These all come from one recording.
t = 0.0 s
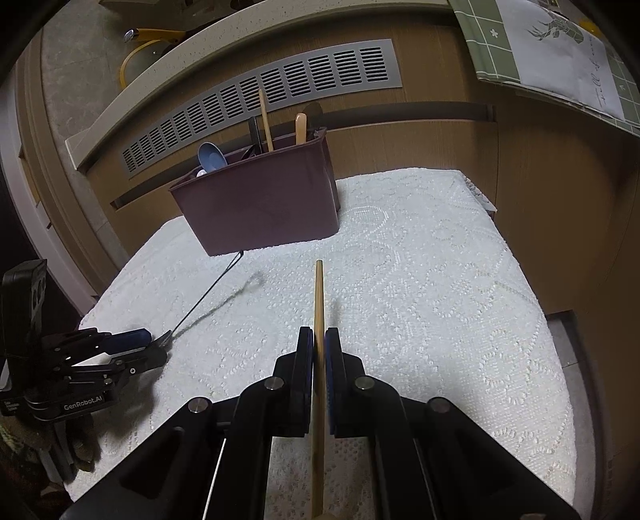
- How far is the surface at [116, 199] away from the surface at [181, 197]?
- Approximately 0.467 m.
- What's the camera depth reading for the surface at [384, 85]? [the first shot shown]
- Close to 0.264 m.
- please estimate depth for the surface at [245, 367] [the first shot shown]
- 0.164 m or so.
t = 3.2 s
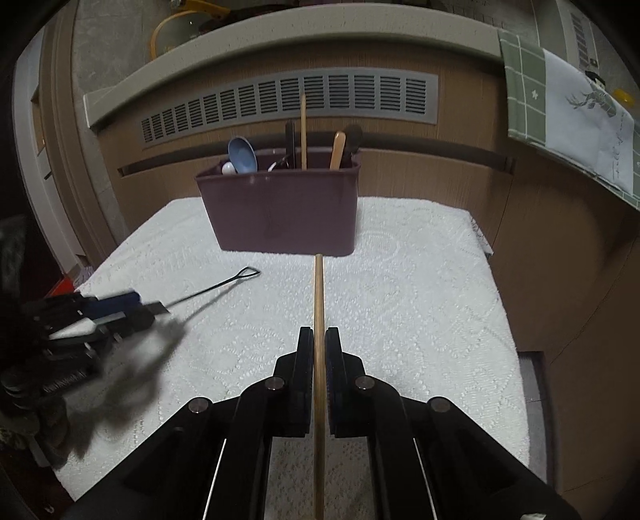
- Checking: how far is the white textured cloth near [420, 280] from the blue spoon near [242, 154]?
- Looks like 0.266 m.
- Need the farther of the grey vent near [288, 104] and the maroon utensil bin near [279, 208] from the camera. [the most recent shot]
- The grey vent is more distant.
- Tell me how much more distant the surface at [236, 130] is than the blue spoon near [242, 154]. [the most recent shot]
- Roughly 0.074 m.
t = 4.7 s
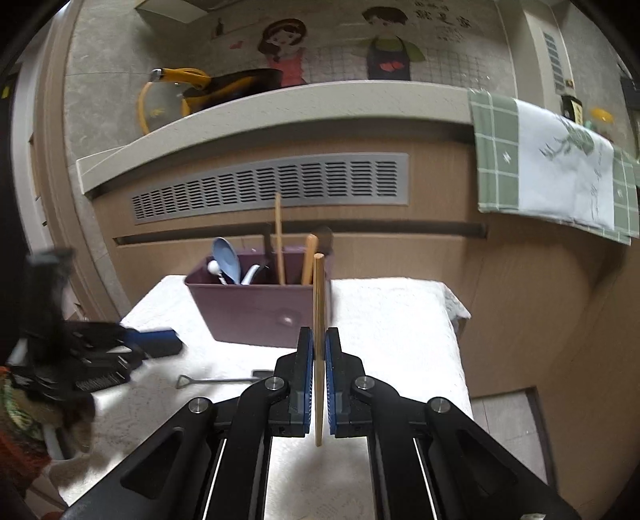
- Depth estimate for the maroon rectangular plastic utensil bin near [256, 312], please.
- Depth: 0.287 m.
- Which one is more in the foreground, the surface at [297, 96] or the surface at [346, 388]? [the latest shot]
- I'd say the surface at [346, 388].
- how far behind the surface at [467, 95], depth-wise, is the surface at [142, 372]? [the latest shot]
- The surface at [142, 372] is farther by 0.051 m.
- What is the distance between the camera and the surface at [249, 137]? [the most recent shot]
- Roughly 0.341 m from the viewpoint.
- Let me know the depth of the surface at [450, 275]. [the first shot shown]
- Maybe 0.178 m.
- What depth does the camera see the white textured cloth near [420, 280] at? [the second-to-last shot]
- 0.245 m, roughly.
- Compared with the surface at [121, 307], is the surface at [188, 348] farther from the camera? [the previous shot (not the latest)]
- Yes.
